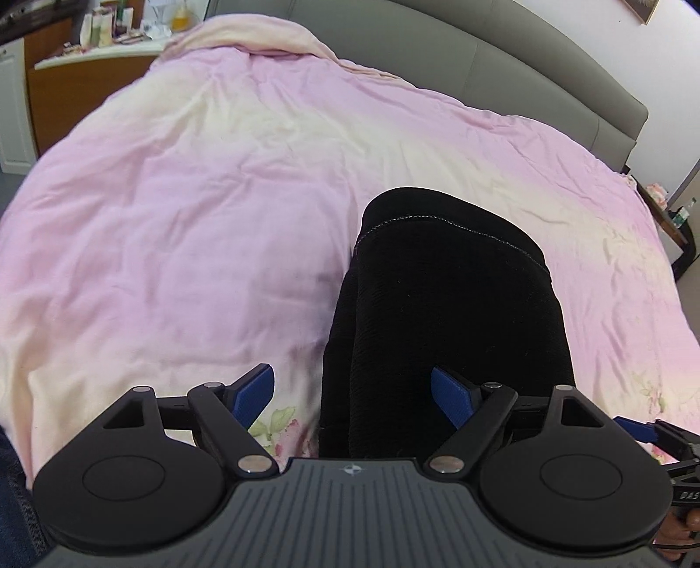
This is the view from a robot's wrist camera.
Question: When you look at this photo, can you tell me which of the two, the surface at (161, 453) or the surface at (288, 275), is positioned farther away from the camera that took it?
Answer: the surface at (288, 275)

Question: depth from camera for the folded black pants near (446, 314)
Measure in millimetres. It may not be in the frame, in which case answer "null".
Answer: 169 mm

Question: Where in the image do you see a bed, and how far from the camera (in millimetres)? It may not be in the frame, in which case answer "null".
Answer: (175, 209), 290 mm

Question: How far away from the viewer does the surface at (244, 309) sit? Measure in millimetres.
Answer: 259 mm

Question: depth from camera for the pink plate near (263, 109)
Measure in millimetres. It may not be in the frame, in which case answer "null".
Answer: null

